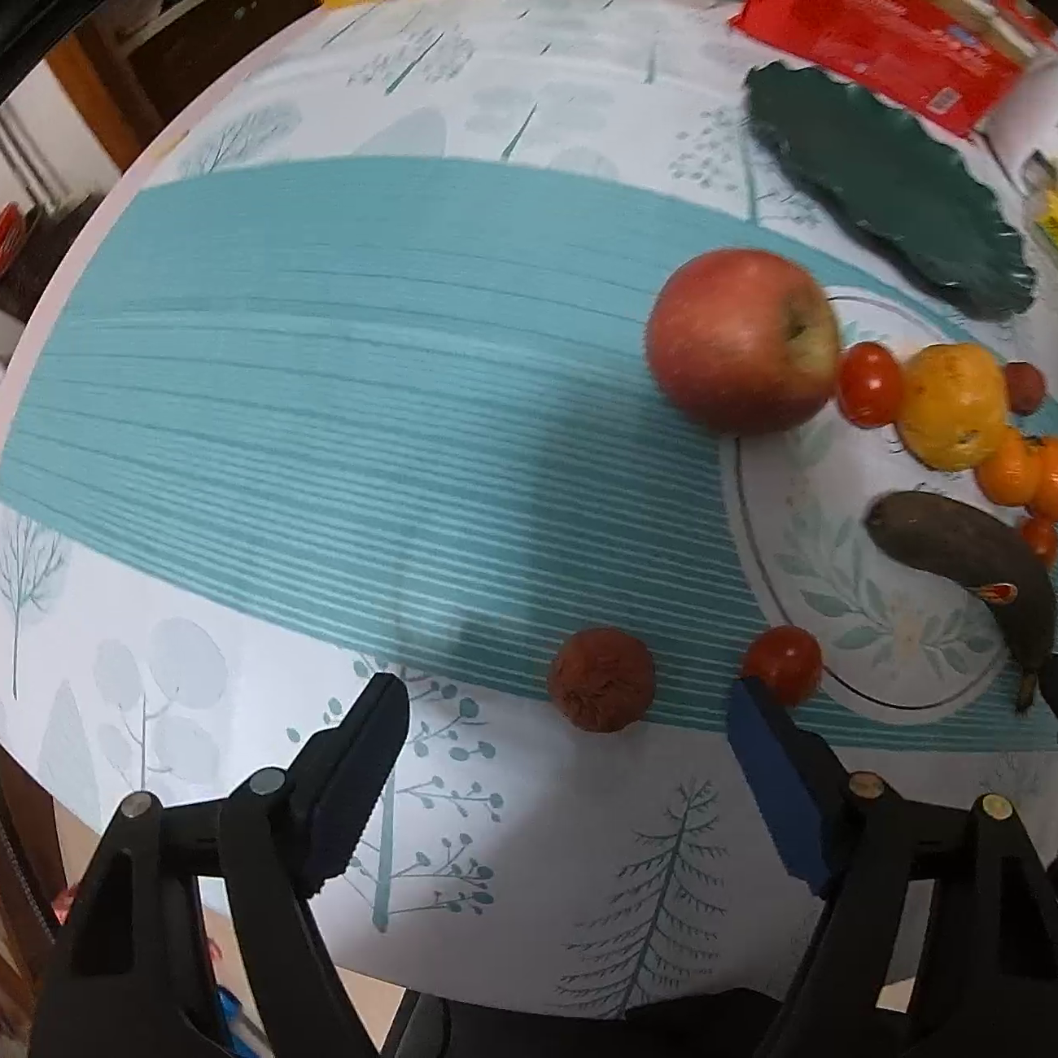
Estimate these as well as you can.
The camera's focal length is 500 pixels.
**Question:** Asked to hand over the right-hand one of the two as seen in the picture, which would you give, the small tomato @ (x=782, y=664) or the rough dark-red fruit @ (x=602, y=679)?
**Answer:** the small tomato

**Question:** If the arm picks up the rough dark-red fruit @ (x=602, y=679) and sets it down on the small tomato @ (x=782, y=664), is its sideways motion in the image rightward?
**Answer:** yes

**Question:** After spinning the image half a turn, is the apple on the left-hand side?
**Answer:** yes

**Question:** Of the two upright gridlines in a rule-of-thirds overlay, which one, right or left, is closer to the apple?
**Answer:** right

